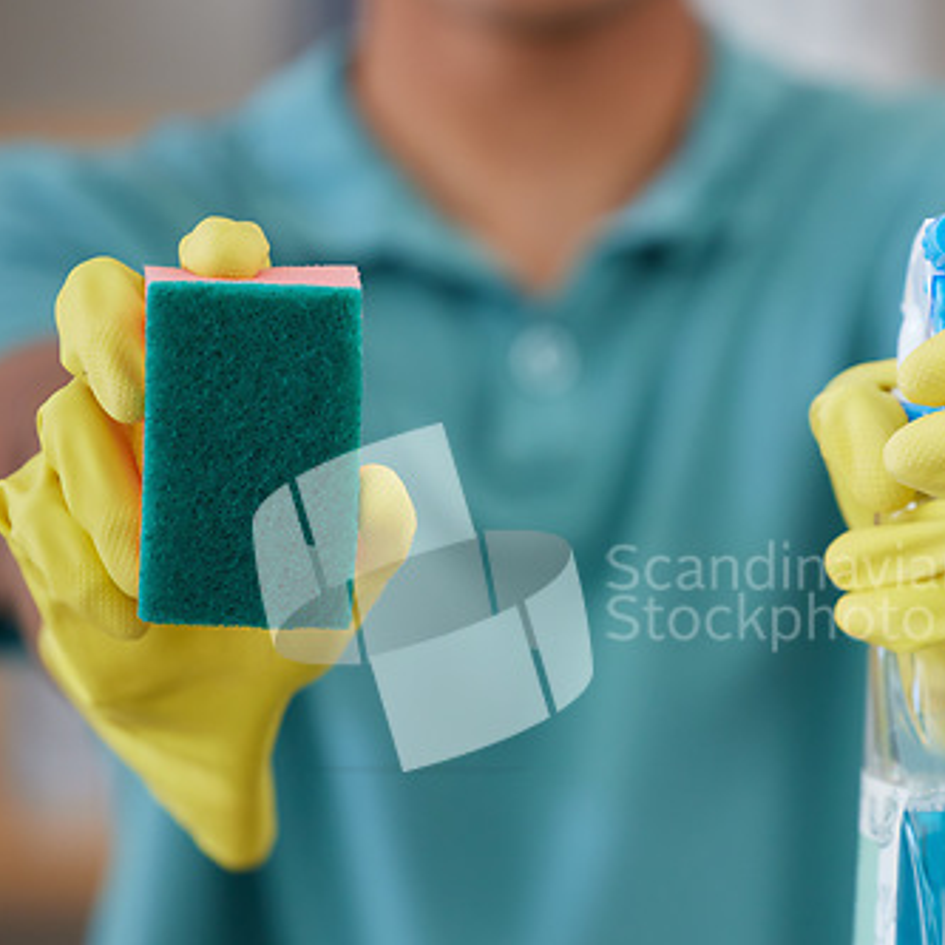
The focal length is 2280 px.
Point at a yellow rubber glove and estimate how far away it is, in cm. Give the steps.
Location: (97, 571)
Edges: (86, 265), (228, 866)
Size in pixels = √((228 − 86)² + (866 − 265)²) = 618 px
Physical size ≈ 18.6 cm
Depth = focal length × physical size / size in pixels = 2280 × 18.6 / 618 = 68.6 cm
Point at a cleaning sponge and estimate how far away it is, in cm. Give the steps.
Location: (236, 424)
Edges: (177, 622), (285, 271)
Size in pixels = √((285 − 177)² + (622 − 271)²) = 367 px
Physical size ≈ 10.4 cm
Depth = focal length × physical size / size in pixels = 2280 × 10.4 / 367 = 64.6 cm
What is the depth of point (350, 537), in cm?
66.0
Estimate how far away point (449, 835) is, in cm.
86.2
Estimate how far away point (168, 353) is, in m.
0.638
